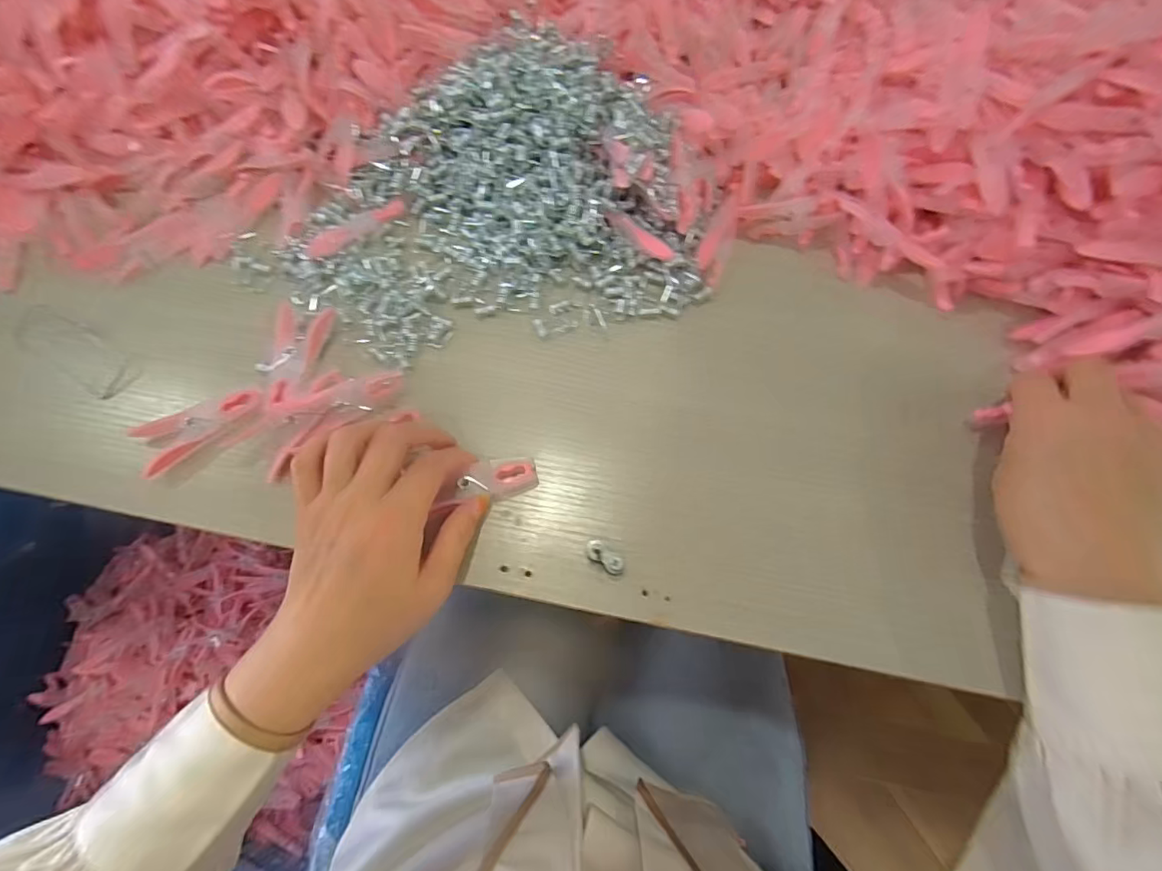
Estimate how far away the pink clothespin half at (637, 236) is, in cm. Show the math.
Opposite edges: (609, 214), (672, 259)
True size ~ 5.6 cm
Apparent size = sqrt((672 - 609)**2 + (259 - 214)**2) = 77 px
Focal length ~ 520 px
Distance = focal length * true size / apparent size = 520 * 5.6 / 77 = 37.8 cm
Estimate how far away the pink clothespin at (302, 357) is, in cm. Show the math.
Opposite edges: (290, 306), (290, 397)
True size ~ 6.0 cm
Apparent size = 397 - 306 = 91 px
Distance = focal length * true size / apparent size = 520 * 6.0 / 91 = 34.3 cm
